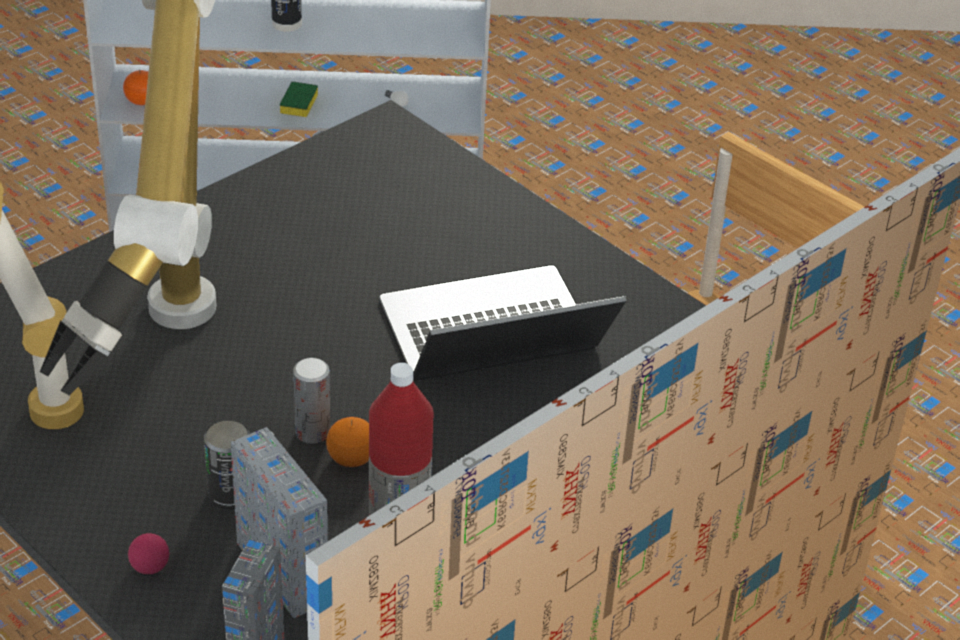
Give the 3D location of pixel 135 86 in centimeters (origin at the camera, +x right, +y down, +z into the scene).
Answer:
(-74.6, -50.6, 404.5)

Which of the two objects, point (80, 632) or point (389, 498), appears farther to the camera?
point (80, 632)

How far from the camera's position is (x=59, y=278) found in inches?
122.58

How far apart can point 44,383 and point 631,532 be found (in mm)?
942

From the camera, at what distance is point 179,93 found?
2637 millimetres

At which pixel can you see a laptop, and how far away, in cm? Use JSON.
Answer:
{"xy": [497, 334], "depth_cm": 284.6}

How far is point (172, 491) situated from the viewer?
9.016ft

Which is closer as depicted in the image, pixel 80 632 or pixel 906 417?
pixel 80 632

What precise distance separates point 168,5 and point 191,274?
47.2cm

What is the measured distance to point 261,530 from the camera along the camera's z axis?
2560mm

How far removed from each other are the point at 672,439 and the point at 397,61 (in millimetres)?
3157

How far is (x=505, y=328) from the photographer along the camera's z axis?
2.83 metres

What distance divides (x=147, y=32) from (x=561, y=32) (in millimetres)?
1846

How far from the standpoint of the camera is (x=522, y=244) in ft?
10.61

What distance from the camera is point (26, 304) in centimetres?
269.3

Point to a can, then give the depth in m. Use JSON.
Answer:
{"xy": [312, 400], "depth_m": 2.773}

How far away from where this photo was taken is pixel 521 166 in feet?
16.39

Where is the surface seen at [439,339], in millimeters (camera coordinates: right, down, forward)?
(-61, 29, 2801)

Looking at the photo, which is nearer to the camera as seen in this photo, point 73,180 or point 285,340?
point 285,340
